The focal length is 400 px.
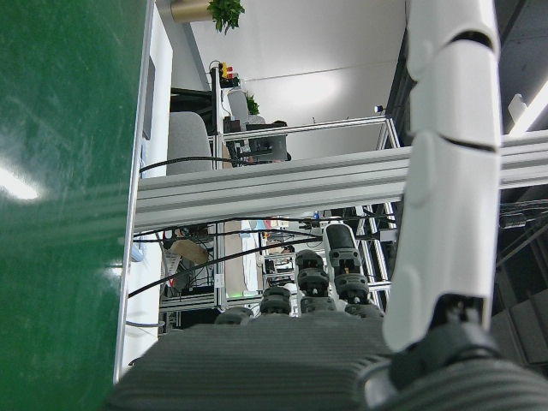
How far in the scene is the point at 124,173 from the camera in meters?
0.339

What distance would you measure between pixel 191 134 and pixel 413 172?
1.576 meters

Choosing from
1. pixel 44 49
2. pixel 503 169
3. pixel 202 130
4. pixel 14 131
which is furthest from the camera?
pixel 202 130

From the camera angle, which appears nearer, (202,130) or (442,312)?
(442,312)

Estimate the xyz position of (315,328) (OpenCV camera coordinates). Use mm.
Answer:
(9, 28, 92)

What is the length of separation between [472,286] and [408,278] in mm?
10

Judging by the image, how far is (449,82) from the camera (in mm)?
71

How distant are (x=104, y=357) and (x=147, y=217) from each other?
244 mm

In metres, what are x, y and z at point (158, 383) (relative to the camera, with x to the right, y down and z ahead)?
(-0.022, 0.034, 0.077)

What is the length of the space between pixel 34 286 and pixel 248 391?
17.2 centimetres

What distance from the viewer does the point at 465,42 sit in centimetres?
7.2

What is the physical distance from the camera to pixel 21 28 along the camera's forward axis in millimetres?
214

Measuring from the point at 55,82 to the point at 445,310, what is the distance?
0.844ft

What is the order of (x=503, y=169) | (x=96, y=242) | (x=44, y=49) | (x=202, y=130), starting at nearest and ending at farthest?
(x=44, y=49) → (x=96, y=242) → (x=503, y=169) → (x=202, y=130)

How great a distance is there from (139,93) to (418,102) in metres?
0.382

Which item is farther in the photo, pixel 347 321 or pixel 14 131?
pixel 14 131

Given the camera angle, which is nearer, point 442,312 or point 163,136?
point 442,312

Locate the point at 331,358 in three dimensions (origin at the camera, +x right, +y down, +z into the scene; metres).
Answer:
(0.011, 0.030, 0.080)

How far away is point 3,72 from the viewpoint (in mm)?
195

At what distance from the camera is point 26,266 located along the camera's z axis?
0.640 feet

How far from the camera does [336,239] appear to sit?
0.772ft

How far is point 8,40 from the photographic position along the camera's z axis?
20.1 centimetres

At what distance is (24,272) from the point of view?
0.632 ft
